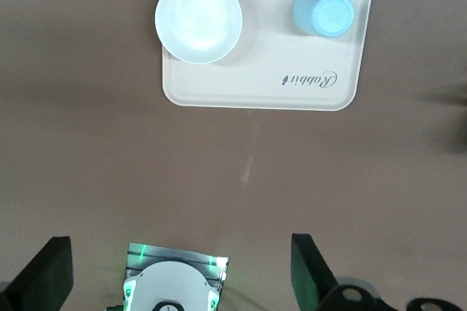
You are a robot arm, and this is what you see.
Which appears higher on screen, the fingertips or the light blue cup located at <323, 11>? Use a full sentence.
In the camera image, the light blue cup located at <323, 11> appears higher than the fingertips.

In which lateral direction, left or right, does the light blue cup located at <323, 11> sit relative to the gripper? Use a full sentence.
The light blue cup located at <323, 11> lies to the gripper's right.

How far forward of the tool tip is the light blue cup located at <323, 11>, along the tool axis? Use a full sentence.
Moving straight along its axis, the tool tip reaches the level of the light blue cup located at <323, 11> after 32.2 centimeters.

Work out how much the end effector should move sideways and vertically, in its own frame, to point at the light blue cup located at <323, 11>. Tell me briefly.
It's 15.9 centimeters to the right and 14.9 centimeters up.

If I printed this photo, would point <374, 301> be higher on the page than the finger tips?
No.

